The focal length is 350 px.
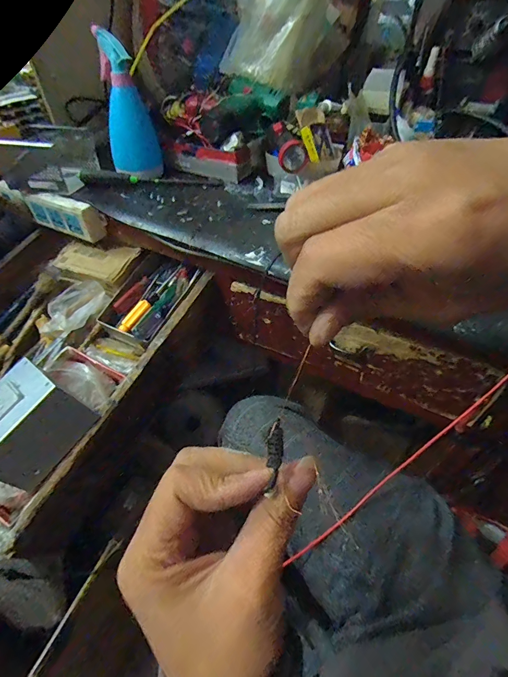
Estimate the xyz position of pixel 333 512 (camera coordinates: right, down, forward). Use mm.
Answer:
(91, 200, 398)

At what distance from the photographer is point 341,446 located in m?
0.415

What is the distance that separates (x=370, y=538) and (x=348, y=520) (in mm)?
27

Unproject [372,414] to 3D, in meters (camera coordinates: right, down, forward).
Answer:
(0.140, 0.090, 0.412)

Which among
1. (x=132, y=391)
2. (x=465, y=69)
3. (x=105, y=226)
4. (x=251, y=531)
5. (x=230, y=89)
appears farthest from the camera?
(x=465, y=69)

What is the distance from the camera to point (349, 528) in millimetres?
389

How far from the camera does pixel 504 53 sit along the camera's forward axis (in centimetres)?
68.2

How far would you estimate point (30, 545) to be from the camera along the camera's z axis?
38.8 centimetres

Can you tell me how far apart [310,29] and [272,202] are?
0.394 metres

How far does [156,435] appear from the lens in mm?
480

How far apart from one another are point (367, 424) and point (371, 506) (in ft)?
0.292

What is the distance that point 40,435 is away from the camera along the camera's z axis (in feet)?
1.321

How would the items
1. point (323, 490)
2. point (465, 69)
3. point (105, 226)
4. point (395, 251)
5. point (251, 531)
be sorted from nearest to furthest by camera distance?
point (395, 251), point (251, 531), point (323, 490), point (105, 226), point (465, 69)

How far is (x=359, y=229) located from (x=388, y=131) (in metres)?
0.696

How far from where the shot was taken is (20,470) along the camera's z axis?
0.389 metres

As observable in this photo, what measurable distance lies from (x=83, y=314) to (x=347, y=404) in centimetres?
43.3

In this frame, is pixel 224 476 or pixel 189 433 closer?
pixel 224 476

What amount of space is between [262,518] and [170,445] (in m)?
0.349

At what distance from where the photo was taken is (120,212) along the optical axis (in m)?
0.555

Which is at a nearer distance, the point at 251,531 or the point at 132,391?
the point at 251,531

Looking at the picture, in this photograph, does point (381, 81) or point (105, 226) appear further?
point (381, 81)

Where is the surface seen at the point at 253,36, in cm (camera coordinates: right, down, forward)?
(0.0, -57.0, 65.6)

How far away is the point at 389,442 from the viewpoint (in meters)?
0.400
